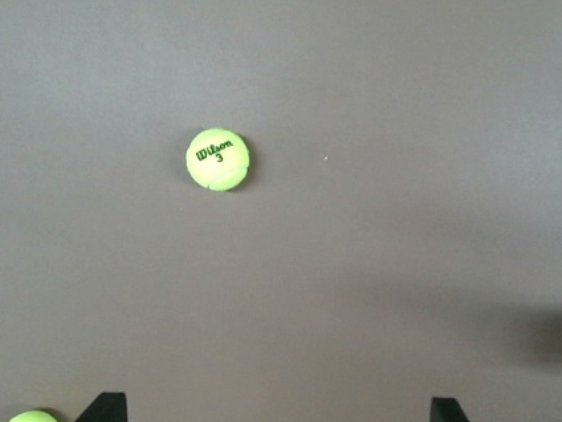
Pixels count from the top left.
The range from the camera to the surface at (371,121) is 0.602 metres.
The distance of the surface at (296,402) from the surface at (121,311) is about 0.249 metres.
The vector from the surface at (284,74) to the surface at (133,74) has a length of 0.175 metres.
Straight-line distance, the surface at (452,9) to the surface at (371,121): 0.154 metres.
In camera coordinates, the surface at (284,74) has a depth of 0.600 metres.
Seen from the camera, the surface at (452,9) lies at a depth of 0.582 metres.
